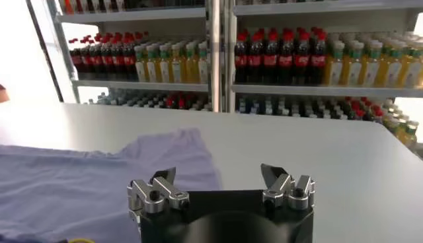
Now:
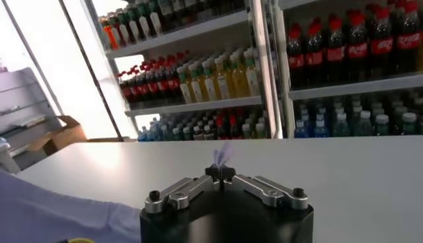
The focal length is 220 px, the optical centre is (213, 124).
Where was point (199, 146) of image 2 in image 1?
[152, 112]
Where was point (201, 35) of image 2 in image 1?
[161, 20]
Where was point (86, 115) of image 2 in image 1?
[14, 80]
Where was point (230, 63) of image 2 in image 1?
[185, 51]
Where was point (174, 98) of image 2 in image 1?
[128, 74]
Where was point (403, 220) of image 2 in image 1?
[276, 156]
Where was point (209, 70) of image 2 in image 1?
[165, 54]
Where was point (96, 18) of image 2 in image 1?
out of view
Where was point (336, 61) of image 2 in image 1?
[269, 65]
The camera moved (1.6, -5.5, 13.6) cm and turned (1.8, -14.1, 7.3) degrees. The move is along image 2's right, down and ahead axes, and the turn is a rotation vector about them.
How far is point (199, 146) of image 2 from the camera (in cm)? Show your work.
Same point in image 1: (152, 112)
Lens distortion: small
Without the rotation = (152, 112) rotated by (-1.8, 14.1, -7.3) degrees = (207, 123)
Disparity in y = 123 - 146 = -23 px
Pixels from centre = 123 - 124 = -1 px
Depth = (focal length * move down - pixels from centre * move ahead) / disparity = (220 * (-5.5) - (-1) * 13.6) / (-23) = (-1210 - (-13.6)) / (-23) = -1196.4 / (-23) = 52.0 cm
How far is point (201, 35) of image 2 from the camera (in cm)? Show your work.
Same point in image 1: (161, 20)
Lens distortion: small
Without the rotation = (161, 20) rotated by (-1.8, 14.1, -7.3) degrees = (205, 35)
Disparity in x = 205 - 201 = 4 px, too small to triangulate
Depth ≈ 132.4 cm
